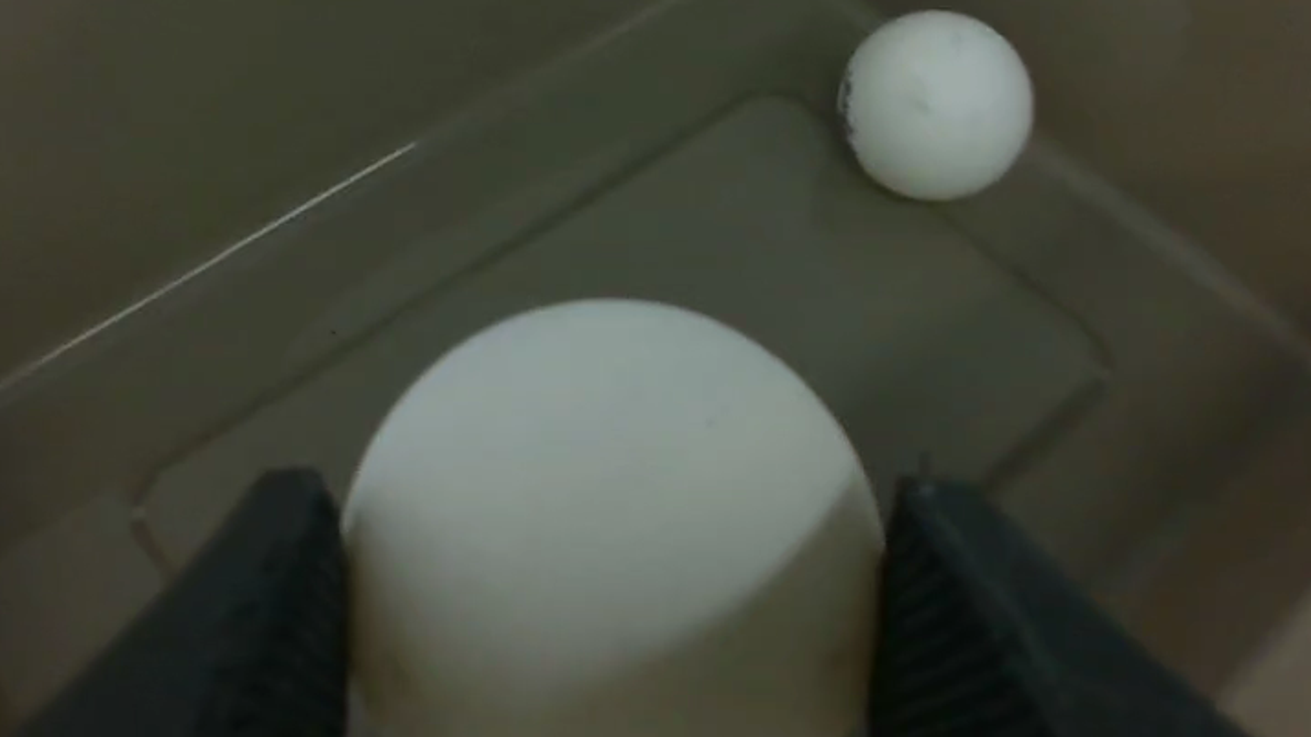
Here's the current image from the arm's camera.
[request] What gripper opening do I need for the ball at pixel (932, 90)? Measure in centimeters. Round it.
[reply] That'd be about 4 cm.
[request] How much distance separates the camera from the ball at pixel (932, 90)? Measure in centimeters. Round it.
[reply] 35 cm.
